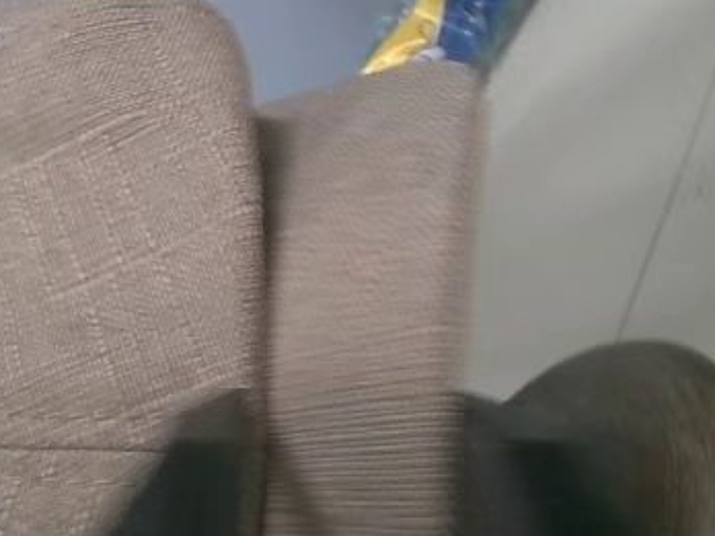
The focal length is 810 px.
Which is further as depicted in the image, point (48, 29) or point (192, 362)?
point (48, 29)

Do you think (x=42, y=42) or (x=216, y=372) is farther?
(x=42, y=42)

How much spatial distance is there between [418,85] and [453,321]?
2.01 inches

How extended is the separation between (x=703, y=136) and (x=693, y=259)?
0.06m

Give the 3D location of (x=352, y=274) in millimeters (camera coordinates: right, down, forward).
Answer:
(-1, 1, 115)

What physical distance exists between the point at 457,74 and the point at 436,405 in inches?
2.53

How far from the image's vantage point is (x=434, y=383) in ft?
0.34

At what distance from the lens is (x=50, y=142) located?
0.447 feet

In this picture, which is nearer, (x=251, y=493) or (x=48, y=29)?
(x=251, y=493)

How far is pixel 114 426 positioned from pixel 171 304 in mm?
20

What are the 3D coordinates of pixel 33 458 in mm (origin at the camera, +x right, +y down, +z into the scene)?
(-47, 28, 112)

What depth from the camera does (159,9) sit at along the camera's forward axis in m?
0.15

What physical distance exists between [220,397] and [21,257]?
0.145 feet

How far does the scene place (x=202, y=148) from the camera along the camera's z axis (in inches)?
5.07

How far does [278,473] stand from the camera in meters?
0.11

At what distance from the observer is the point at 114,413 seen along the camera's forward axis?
0.370ft

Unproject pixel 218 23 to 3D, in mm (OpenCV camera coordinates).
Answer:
(-25, -43, 144)

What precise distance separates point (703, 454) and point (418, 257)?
0.395ft

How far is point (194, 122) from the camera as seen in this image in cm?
13.1

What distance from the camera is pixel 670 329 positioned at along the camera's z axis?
26.0cm

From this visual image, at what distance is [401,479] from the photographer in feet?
0.33
